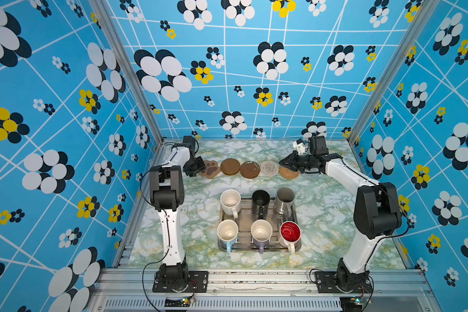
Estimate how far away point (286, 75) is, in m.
0.958
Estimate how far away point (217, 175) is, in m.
1.068
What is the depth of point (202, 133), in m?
1.239
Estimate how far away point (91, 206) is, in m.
0.724
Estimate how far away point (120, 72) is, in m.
0.884
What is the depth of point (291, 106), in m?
1.095
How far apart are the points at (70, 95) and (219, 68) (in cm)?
57.2
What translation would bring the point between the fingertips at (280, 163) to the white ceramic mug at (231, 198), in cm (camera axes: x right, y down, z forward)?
-22.9, 16.7, 1.1
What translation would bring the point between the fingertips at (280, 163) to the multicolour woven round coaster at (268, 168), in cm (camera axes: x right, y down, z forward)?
-3.3, 3.2, 15.6
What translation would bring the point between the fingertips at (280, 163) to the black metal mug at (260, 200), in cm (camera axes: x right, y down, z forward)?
-9.1, 17.5, 1.2
